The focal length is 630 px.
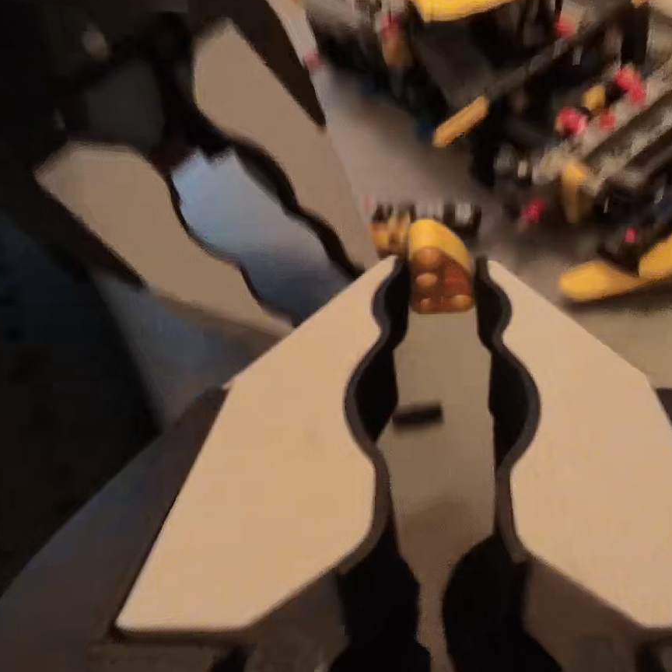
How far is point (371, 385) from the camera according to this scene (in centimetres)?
10.1

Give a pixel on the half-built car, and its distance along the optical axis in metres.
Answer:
(577,103), 0.223 metres

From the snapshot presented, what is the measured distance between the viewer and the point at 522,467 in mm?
78

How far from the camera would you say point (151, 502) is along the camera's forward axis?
83 mm

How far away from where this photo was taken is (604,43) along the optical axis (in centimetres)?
22.4

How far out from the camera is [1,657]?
68 mm

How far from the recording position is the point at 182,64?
7.80 inches

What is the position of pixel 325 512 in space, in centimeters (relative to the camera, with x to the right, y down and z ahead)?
(0.0, 2.1, 7.7)

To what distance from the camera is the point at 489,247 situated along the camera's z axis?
0.233 metres

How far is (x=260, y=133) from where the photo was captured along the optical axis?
0.645 feet
